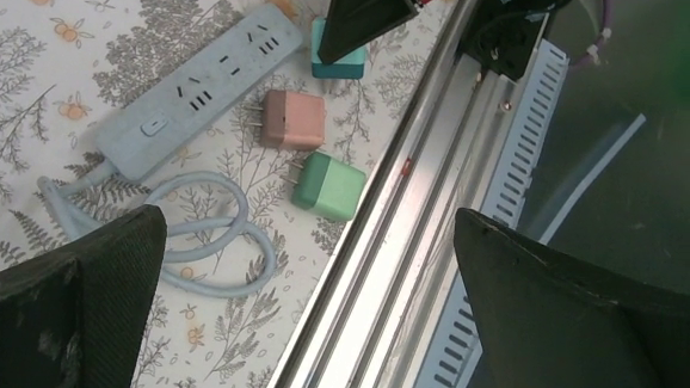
> Which side of the grey-blue power strip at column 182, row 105 is its near side to the gripper, left or right, as the camera sees it?
Right.
> Turning the image 90 degrees counterclockwise, in which half would the grey-blue power strip land, top or bottom?
Bottom.
